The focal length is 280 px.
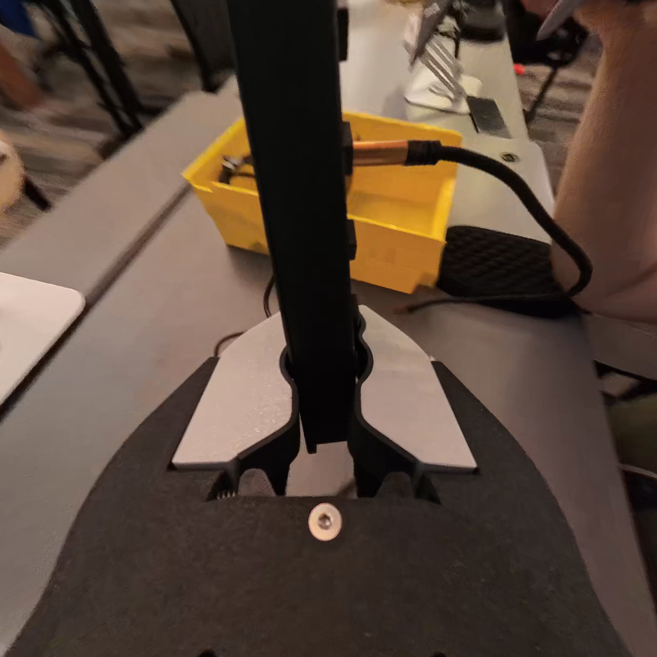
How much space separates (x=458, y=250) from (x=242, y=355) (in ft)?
1.180

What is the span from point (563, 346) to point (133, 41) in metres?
4.304

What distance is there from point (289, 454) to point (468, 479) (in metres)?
0.043

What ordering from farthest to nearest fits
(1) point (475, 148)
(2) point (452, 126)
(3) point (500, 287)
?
(2) point (452, 126) → (1) point (475, 148) → (3) point (500, 287)

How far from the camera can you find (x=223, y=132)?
544 millimetres

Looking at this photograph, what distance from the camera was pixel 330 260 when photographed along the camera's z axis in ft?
0.240

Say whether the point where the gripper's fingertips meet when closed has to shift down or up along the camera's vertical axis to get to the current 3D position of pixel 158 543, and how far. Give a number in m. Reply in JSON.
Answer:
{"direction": "down", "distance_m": 0.044}

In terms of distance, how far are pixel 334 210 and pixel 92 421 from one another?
1.060ft

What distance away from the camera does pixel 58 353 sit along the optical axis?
298 millimetres

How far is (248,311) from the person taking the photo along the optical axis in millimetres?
333

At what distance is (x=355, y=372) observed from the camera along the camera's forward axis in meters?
0.091

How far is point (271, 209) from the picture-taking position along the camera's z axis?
0.219 ft

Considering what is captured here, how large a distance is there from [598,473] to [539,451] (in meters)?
0.051

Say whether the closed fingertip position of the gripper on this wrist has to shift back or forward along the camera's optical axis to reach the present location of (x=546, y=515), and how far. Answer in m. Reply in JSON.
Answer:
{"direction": "back", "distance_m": 0.090}

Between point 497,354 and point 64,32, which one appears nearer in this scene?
point 497,354

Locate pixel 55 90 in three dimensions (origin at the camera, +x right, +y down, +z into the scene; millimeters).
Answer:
(-2127, -1855, 2146)

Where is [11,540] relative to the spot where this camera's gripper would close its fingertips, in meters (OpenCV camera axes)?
(-0.249, 0.176, 0.074)

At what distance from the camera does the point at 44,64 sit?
216.0 centimetres

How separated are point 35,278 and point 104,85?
5.744ft

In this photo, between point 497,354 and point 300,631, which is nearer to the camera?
point 300,631

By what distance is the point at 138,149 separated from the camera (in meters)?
0.504

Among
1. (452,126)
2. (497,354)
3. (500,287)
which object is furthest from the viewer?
(452,126)

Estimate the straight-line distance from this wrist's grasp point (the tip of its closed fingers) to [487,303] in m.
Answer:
0.284

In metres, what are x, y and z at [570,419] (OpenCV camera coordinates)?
(0.245, 0.093, 0.280)

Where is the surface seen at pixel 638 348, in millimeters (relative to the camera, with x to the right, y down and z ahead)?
(507, 33, 450)

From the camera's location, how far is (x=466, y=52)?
88.8cm
